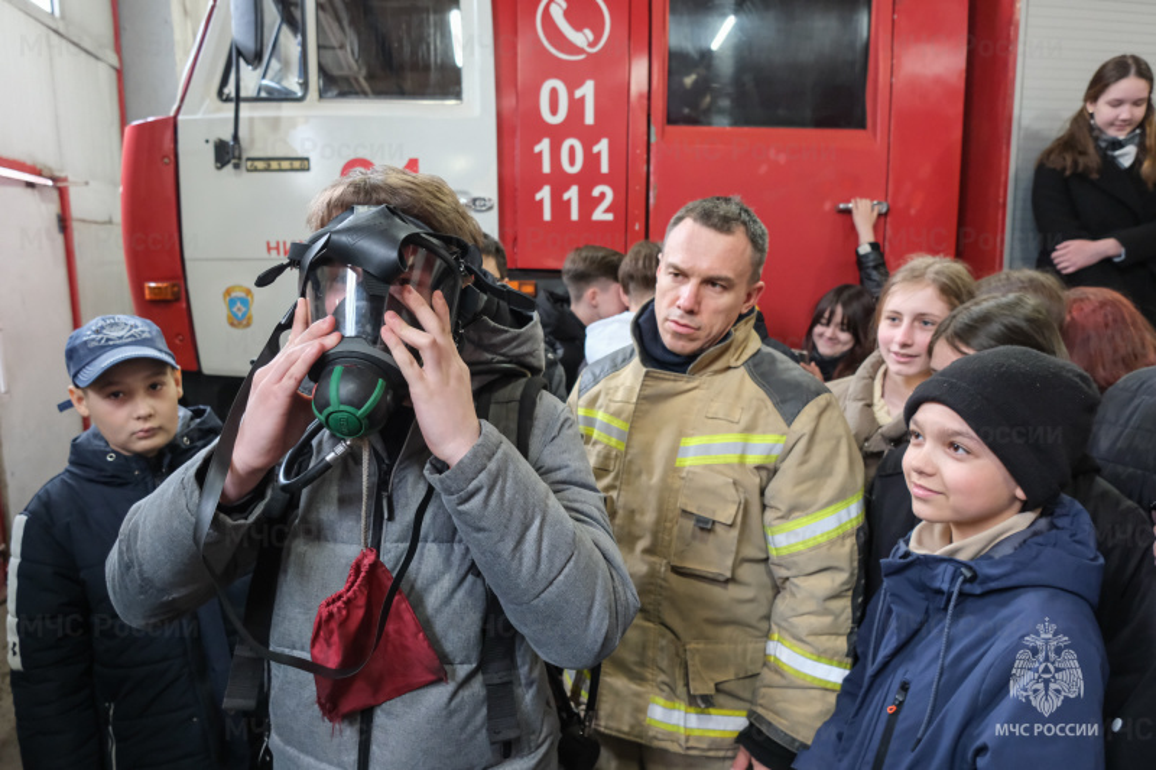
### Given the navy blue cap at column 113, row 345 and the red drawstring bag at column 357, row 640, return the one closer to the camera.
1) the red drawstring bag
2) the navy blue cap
1

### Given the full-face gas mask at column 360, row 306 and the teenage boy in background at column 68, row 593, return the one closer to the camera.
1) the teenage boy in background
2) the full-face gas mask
2

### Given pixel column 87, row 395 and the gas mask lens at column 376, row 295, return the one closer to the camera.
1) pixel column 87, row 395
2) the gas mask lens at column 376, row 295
2

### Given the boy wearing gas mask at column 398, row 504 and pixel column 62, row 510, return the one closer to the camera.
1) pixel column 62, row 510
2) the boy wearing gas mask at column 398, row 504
2

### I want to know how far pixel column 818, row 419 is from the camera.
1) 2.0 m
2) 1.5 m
2

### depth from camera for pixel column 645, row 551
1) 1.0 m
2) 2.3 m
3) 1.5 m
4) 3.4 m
3

